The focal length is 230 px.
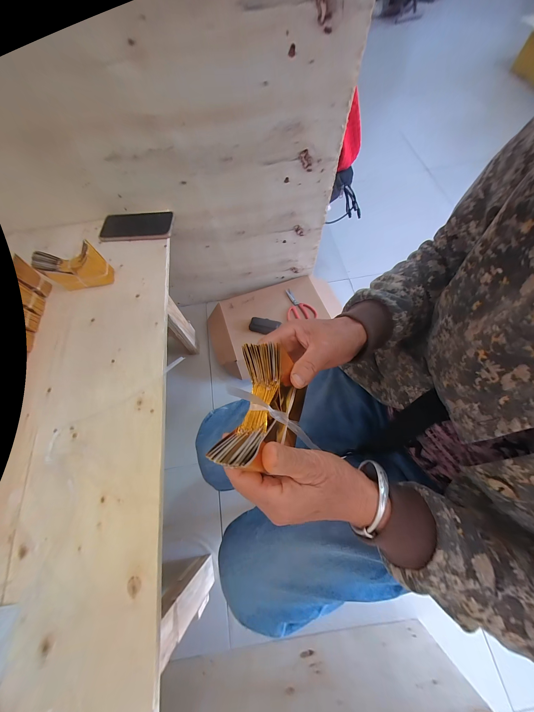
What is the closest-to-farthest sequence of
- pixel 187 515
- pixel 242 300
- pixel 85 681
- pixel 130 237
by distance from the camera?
pixel 85 681
pixel 130 237
pixel 187 515
pixel 242 300

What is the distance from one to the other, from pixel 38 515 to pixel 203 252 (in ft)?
2.180

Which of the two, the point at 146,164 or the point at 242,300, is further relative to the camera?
the point at 242,300

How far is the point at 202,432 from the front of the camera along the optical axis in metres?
0.383

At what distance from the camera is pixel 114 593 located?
0.278 meters

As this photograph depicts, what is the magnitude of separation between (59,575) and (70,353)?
12.60 inches

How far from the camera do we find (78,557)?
0.293 meters

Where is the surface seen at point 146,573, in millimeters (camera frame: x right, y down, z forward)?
(-149, 270, 283)

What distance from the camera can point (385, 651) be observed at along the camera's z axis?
47.7cm

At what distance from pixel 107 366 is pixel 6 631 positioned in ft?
1.097

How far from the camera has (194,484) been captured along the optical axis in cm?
67.0

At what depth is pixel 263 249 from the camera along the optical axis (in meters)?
0.719

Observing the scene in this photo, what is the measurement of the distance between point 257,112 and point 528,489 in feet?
1.970

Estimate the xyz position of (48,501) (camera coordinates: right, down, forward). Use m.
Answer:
(-0.303, 0.203, 0.318)

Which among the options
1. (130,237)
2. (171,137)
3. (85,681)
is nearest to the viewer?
(85,681)

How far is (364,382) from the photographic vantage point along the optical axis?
356 mm

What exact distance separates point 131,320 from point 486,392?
50.8cm

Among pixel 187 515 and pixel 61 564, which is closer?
pixel 61 564

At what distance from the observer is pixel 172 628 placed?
394 mm

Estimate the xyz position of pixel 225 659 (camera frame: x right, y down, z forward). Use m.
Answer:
(-0.095, 0.695, 0.523)

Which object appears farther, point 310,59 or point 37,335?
point 37,335

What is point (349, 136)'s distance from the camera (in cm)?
64.7

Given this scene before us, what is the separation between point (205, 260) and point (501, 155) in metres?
0.670
